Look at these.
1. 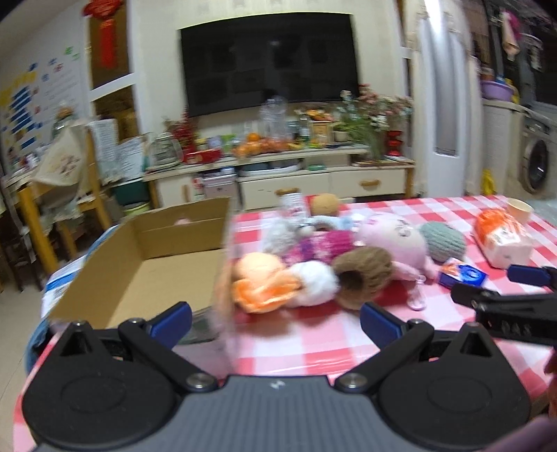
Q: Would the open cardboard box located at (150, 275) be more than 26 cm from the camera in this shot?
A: yes
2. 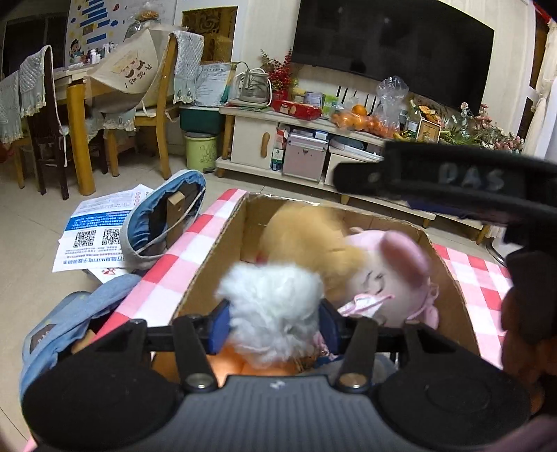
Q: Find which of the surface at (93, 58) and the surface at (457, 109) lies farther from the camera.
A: The surface at (457, 109) lies farther out.
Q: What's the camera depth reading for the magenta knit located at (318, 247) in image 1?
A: Somewhere near 34.6 cm.
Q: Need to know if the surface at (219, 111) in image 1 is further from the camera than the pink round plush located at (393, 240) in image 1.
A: yes
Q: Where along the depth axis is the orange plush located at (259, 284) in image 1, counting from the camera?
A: It's roughly 27.2 cm from the lens.
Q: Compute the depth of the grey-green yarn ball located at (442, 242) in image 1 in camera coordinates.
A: Its depth is about 34.2 cm.
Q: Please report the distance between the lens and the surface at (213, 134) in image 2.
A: Its depth is about 131.0 cm.
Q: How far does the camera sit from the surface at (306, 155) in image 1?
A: Roughly 138.8 cm.
